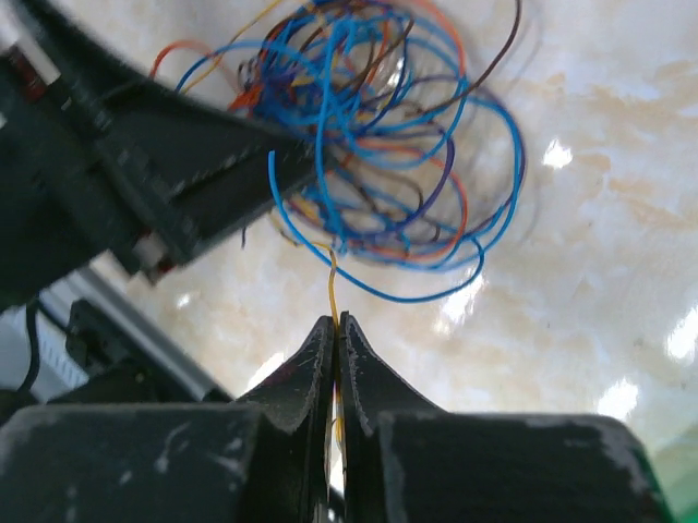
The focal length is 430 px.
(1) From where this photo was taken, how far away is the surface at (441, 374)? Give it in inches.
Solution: 8.9 in
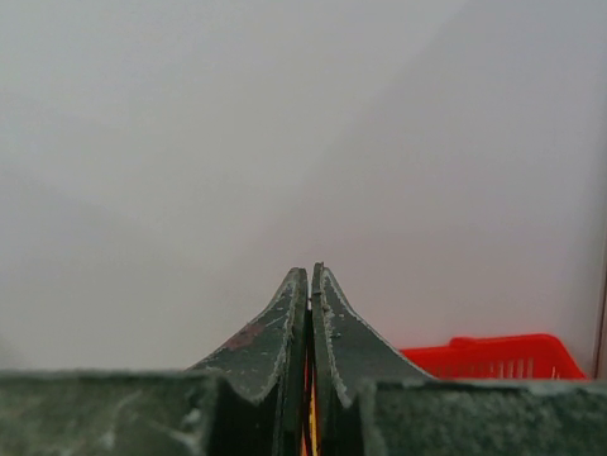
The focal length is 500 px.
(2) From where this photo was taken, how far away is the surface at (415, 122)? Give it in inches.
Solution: 24.8 in
